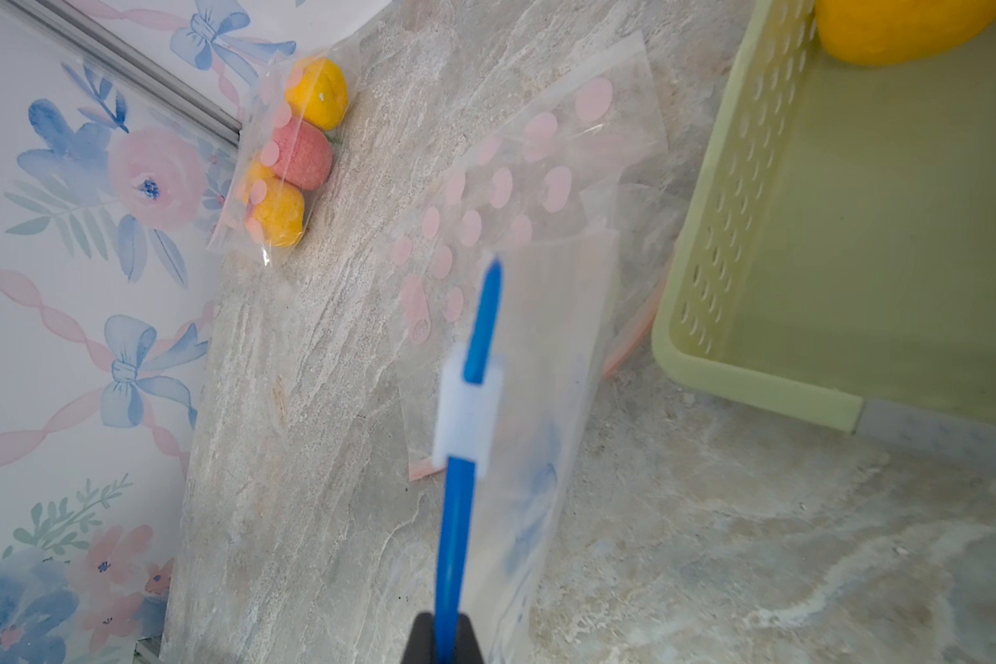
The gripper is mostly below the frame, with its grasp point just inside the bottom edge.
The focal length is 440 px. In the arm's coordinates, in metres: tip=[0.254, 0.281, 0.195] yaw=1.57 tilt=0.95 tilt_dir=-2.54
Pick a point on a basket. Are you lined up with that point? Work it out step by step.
Basket: at (878, 301)
Where the gripper would land, going straight down: (660, 570)
Offset right in the picture ≈ 0.106 m
Offset up in the picture ≈ 0.114 m
Picture right, in the arm's axes = (cos(yaw), sin(yaw)) = (cos(1.57), sin(1.57)) = (0.001, 1.000)
Picture up, in the arm's axes = (-sin(yaw), cos(yaw)) = (-1.000, 0.001)
Move = offset right × picture right + offset up × picture up = 0.106 × (0.001, 1.000) + 0.114 × (-1.000, 0.001) = (-0.114, 0.106) m
Target = tip + move = (0.254, 0.281) + (-0.114, 0.106) = (0.140, 0.387) m
Distance to move = √((-0.114)² + 0.106²) = 0.156 m
Lined up (within 0.02 m)? 0.156 ≥ 0.02, so no
